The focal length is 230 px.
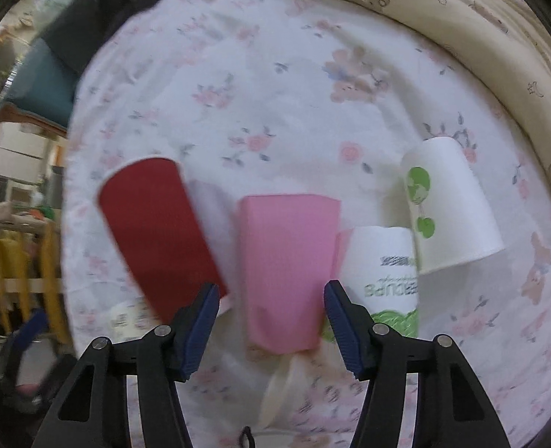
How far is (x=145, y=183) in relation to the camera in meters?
0.144

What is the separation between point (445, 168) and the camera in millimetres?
108

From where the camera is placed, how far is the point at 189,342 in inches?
2.74

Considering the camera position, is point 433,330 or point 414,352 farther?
point 433,330

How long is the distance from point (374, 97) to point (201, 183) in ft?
0.597

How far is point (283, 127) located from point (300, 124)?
16mm

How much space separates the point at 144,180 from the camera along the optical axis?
0.144 metres

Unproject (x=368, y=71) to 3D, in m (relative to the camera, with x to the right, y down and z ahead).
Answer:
(0.091, -0.149, 0.172)

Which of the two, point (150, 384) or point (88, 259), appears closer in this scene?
point (150, 384)

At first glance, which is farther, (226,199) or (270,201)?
(226,199)

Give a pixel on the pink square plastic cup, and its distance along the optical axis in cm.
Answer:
(286,270), 12.4 cm

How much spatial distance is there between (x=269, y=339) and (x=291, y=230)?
6.6cm

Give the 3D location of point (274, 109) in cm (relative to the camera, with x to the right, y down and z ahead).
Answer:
(-0.1, -10.8, 19.7)

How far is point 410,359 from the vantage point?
0.059 m

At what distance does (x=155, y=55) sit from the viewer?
0.817ft

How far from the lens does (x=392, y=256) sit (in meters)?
0.115

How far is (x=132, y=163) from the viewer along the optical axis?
14.2 cm

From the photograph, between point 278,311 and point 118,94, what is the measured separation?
15.48 inches
